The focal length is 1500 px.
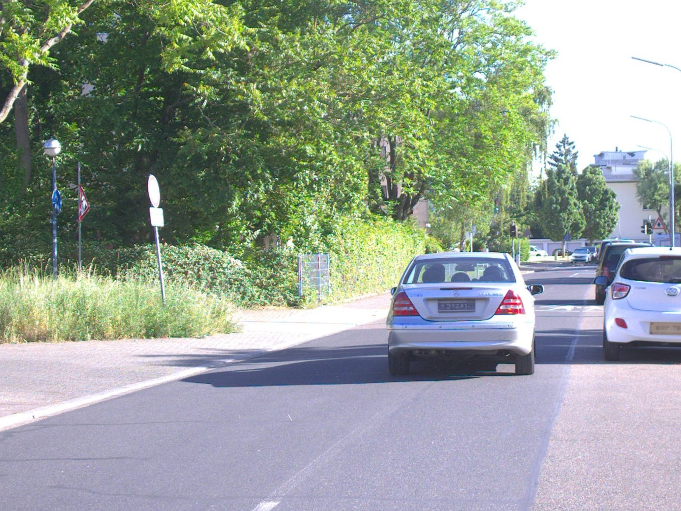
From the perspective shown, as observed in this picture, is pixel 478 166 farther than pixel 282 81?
Yes

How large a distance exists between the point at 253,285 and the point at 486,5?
2617 centimetres

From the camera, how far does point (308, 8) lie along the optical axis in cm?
3674

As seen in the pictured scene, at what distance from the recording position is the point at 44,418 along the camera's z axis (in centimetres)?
1450

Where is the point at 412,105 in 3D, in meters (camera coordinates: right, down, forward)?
(1.70, -3.52, 35.28)

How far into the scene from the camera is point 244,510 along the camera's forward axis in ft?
28.7

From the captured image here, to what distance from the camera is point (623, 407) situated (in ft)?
47.1

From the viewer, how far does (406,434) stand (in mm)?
12316

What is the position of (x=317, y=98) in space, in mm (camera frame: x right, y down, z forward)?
(-509, -3442, 33156)

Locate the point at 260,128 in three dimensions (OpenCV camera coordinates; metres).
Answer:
(-1.93, -3.05, 36.23)

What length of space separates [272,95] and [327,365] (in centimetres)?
1369

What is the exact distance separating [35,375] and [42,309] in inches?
247

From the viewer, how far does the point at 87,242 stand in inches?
1410

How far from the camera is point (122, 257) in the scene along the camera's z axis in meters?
35.7

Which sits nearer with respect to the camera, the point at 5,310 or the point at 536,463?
the point at 536,463

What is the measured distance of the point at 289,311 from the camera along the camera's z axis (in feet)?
123

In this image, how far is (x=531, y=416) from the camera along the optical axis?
13.7m

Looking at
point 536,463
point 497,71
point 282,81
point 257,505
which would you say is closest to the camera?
point 257,505

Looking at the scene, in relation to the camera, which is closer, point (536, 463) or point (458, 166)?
point (536, 463)

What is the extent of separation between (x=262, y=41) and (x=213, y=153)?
12.9 feet

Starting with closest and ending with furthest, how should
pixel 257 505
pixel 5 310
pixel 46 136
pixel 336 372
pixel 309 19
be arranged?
pixel 257 505, pixel 336 372, pixel 5 310, pixel 309 19, pixel 46 136

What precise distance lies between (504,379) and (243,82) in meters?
18.8

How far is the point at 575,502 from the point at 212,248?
28.6m
